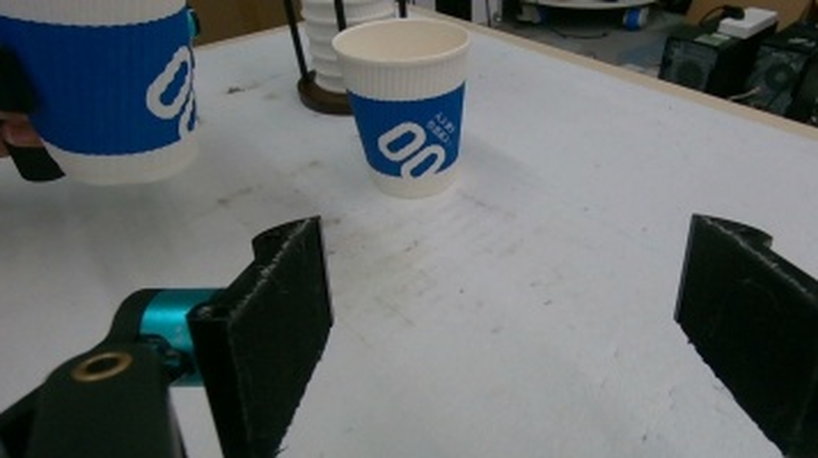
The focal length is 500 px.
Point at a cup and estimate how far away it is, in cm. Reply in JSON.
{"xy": [415, 104], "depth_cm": 27.7}
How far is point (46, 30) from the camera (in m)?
0.171
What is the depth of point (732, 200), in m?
0.317
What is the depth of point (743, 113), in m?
0.409
